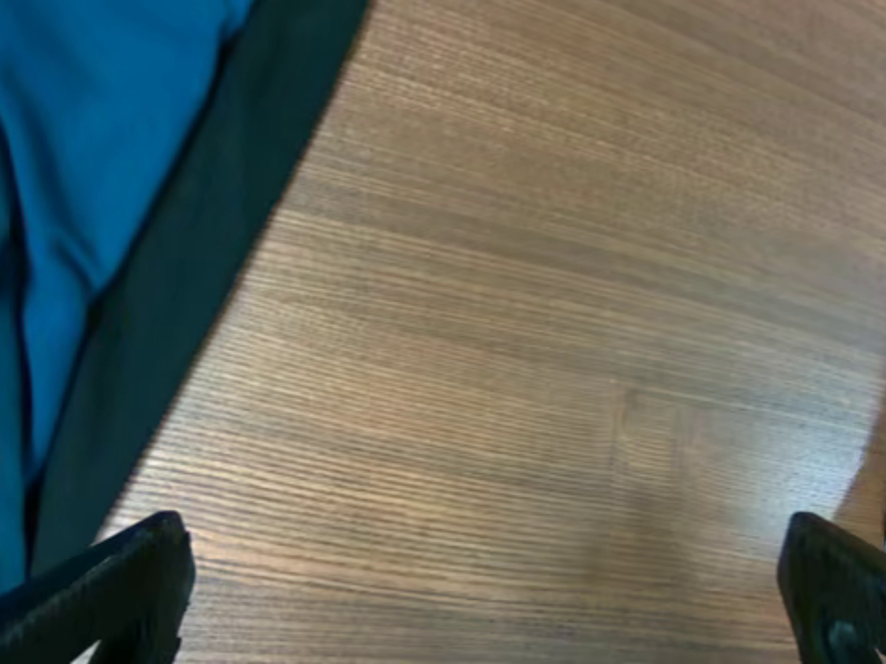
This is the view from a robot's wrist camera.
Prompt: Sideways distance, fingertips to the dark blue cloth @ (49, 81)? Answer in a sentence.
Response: The left-right offset of the dark blue cloth @ (49, 81) with respect to the end effector is 14.6 centimeters to the left.

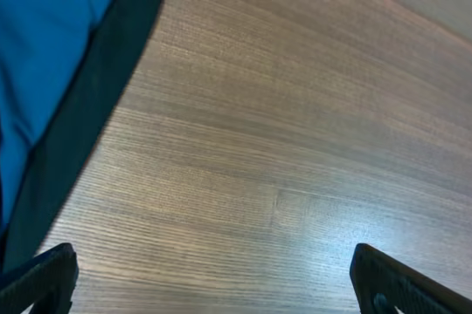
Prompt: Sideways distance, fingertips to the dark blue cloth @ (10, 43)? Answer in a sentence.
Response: The left-right offset of the dark blue cloth @ (10, 43) with respect to the end effector is 14.7 centimeters to the left.

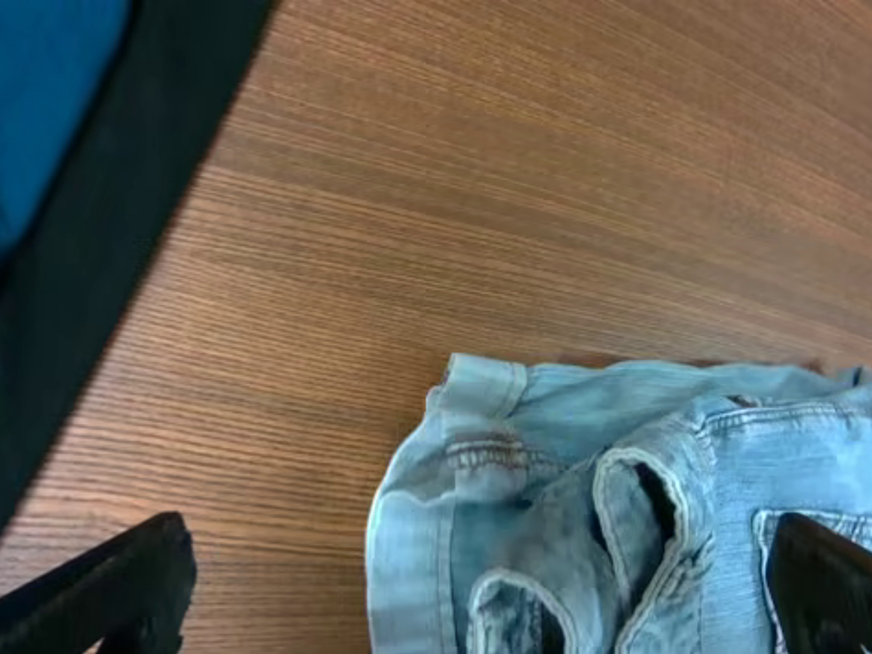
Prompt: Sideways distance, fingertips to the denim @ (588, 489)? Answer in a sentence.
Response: The left-right offset of the denim @ (588, 489) with respect to the end effector is 3.5 centimeters to the right.

